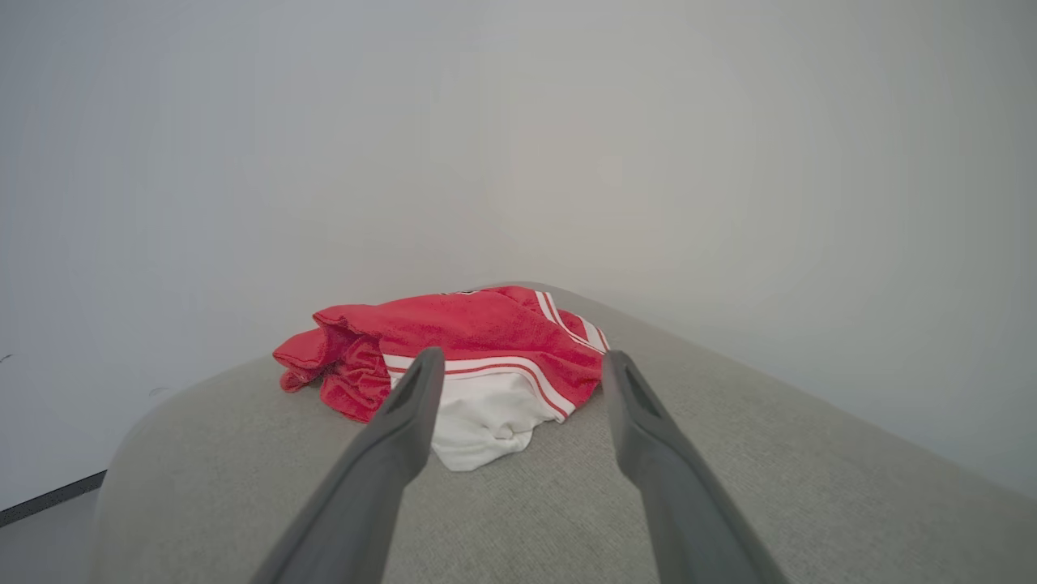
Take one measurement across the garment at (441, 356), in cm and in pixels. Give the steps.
Actual size ≈ 14.2 cm
Edges: (434, 294), (454, 470)
Apparent size = √((454 - 434)² + (470 - 294)²) = 177 px
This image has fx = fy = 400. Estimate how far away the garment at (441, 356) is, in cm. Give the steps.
Distance from the camera = focal length · actual size / apparent size = 400 · 14.2 / 177 = 32.1 cm
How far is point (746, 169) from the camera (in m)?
0.445
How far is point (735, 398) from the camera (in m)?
0.336
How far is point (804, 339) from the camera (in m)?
0.444
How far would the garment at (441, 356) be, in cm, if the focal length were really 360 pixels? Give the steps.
Distance from the camera = focal length · actual size / apparent size = 360 · 14.2 / 177 = 28.9 cm
